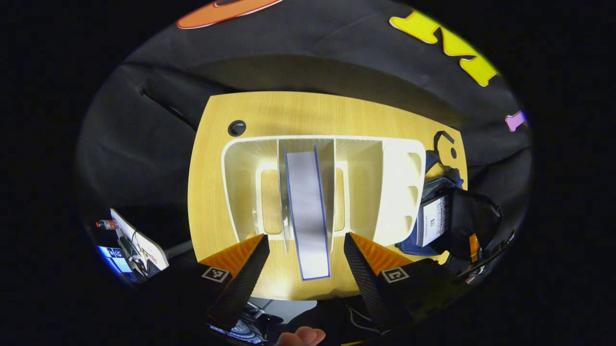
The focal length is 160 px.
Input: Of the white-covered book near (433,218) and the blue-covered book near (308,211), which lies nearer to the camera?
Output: Closer: the blue-covered book
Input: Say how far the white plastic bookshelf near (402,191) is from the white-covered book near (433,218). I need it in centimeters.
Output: It comes to 28.2cm.
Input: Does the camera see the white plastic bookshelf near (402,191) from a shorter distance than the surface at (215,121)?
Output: yep
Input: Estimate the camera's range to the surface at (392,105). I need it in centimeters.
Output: Maybe 43.6cm.
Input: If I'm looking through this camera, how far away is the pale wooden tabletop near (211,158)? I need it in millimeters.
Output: Approximately 365mm.
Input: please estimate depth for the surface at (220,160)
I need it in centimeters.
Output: Close to 36.7cm.
